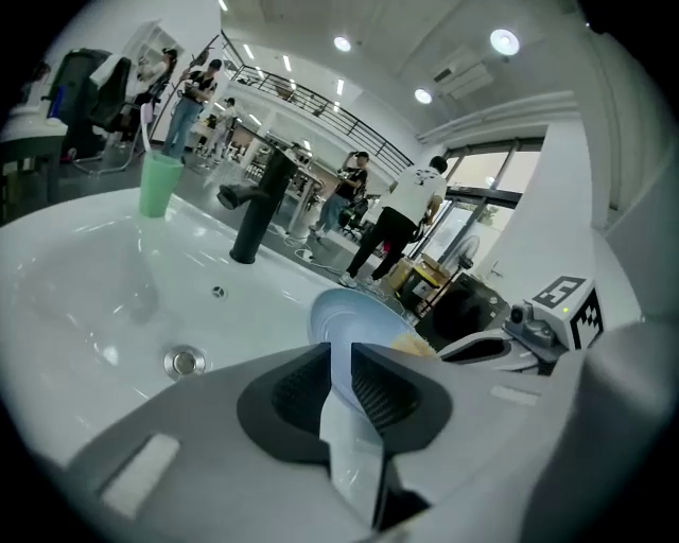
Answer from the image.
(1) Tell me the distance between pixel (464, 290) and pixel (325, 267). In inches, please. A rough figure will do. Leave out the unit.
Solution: 57
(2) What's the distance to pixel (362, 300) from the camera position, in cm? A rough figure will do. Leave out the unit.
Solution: 32
